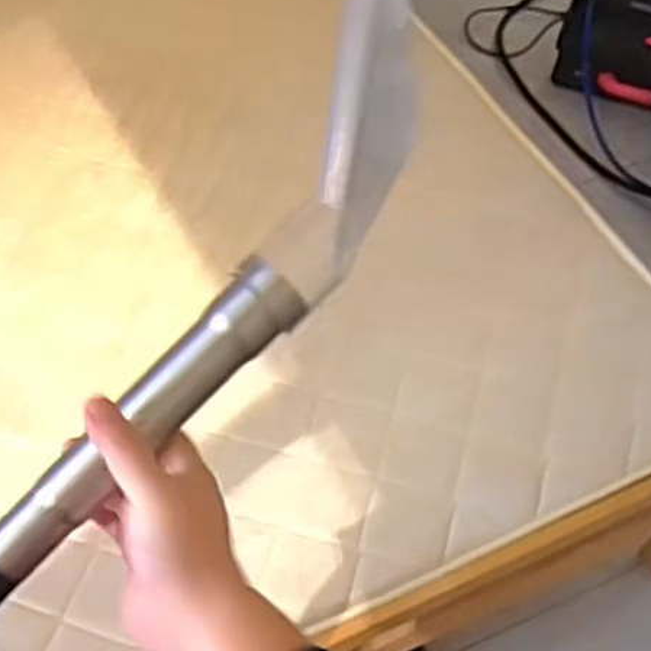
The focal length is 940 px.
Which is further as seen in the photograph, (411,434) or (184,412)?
(411,434)

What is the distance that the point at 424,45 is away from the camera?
5.657ft

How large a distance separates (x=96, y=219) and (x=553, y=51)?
1.34 m

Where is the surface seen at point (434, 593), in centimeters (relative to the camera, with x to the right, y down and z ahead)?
(13.7, 33.8, 116.5)

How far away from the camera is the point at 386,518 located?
116.9cm

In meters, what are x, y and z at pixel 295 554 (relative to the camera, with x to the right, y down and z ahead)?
(-0.036, 0.278, 1.113)

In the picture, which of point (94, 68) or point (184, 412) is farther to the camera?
point (94, 68)

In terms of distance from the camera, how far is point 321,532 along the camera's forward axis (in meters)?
1.14

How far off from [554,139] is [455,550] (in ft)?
4.58

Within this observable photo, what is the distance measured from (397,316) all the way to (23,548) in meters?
0.97

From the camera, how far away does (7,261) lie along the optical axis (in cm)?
138.2

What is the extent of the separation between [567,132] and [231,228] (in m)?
1.09

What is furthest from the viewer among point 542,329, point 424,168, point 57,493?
point 424,168

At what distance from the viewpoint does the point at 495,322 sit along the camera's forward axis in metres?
1.41

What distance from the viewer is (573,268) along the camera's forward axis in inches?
58.28

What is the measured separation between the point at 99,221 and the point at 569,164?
122.2cm

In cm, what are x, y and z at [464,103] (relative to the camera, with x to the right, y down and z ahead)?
(22.3, -35.7, 164.9)

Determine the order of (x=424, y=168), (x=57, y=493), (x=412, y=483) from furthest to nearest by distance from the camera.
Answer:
(x=424, y=168) > (x=412, y=483) > (x=57, y=493)

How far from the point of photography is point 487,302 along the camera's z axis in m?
1.44

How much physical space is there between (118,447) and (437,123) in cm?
126.9

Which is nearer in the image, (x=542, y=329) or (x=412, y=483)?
(x=412, y=483)

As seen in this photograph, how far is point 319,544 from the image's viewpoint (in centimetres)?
112.8

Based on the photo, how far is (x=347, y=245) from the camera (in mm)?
506
